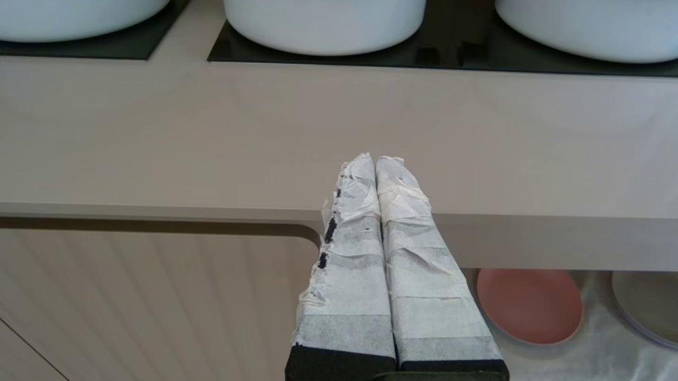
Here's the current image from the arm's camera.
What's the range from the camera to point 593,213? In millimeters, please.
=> approx. 388 millimeters
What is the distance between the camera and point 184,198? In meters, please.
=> approx. 0.387 meters
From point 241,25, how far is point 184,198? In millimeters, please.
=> approx. 322 millimeters
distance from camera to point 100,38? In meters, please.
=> approx. 0.601 meters
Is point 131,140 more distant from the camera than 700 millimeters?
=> no
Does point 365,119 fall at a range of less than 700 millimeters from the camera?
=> yes
